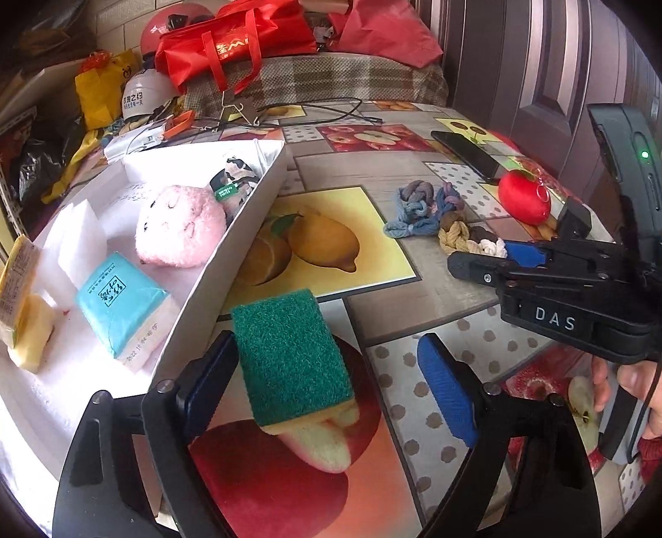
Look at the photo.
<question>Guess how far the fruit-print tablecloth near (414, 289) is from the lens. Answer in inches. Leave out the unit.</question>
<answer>6.2</answer>
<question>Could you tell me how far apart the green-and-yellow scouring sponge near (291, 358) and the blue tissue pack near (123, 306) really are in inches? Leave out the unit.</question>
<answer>3.8</answer>
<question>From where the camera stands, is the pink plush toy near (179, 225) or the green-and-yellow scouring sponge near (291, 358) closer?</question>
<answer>green-and-yellow scouring sponge</answer>
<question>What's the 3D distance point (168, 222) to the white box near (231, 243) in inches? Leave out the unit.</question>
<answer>2.0</answer>
